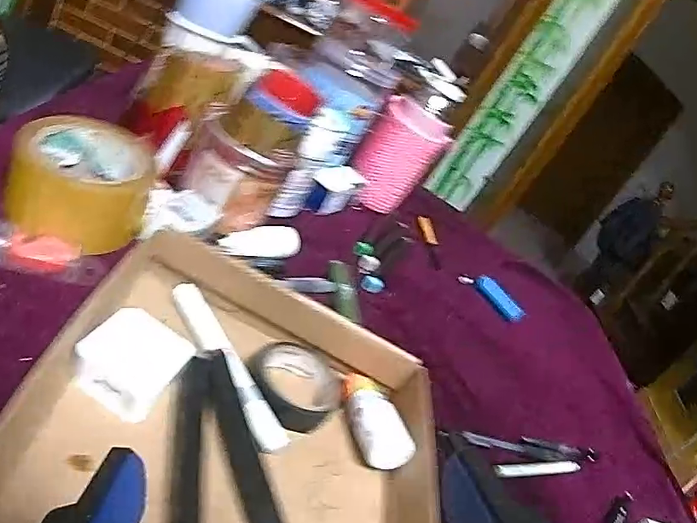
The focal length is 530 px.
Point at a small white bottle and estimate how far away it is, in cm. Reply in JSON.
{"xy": [386, 444], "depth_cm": 30.7}
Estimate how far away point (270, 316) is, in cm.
35.0
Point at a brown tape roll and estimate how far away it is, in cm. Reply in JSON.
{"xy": [78, 182], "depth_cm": 30.0}
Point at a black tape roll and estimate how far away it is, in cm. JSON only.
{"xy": [296, 359], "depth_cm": 33.9}
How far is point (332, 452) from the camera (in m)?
0.309
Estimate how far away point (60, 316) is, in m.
0.285
